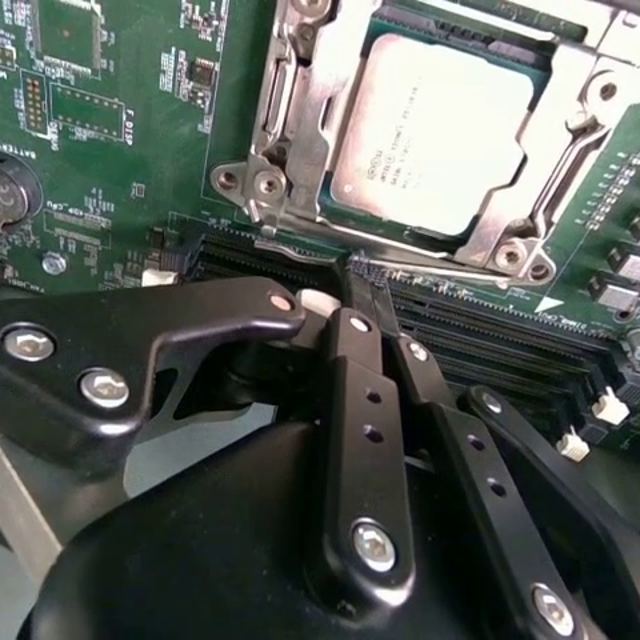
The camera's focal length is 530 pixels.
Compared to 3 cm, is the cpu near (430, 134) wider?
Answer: yes
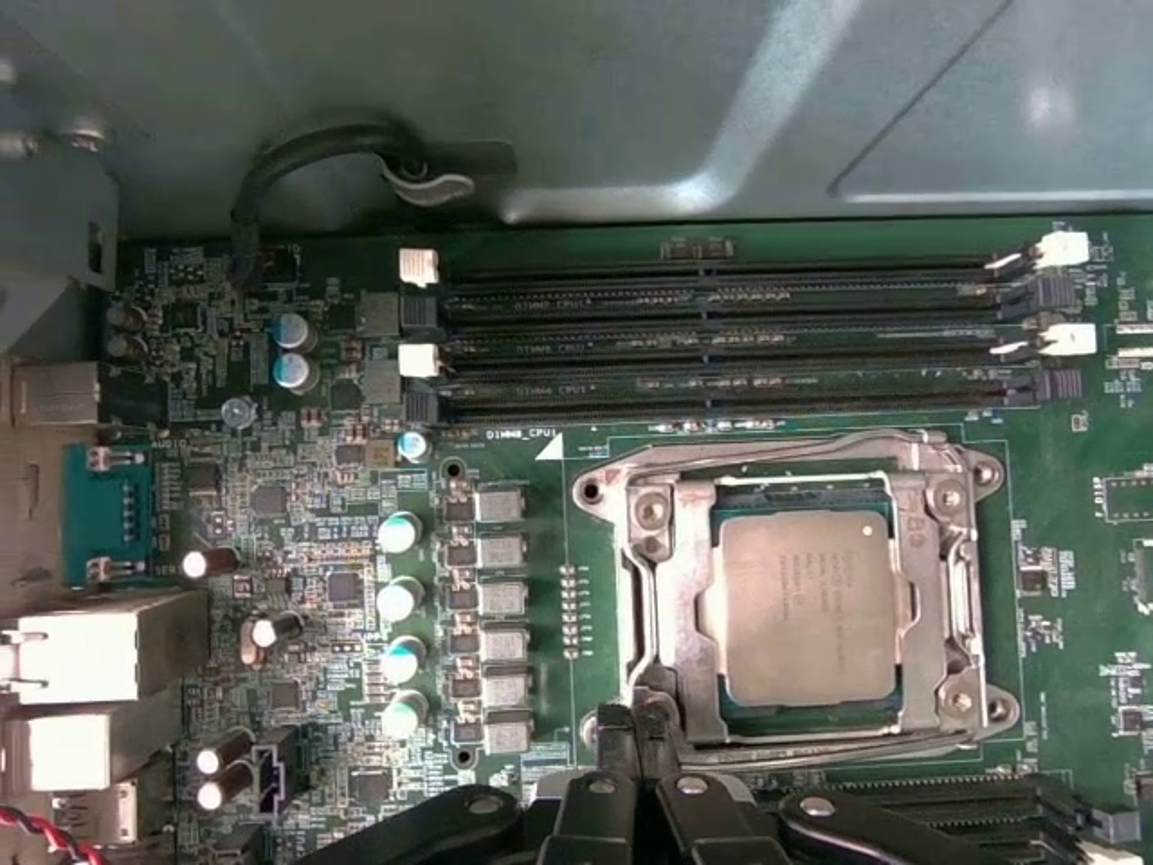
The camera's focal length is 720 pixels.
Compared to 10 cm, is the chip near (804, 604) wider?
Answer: no
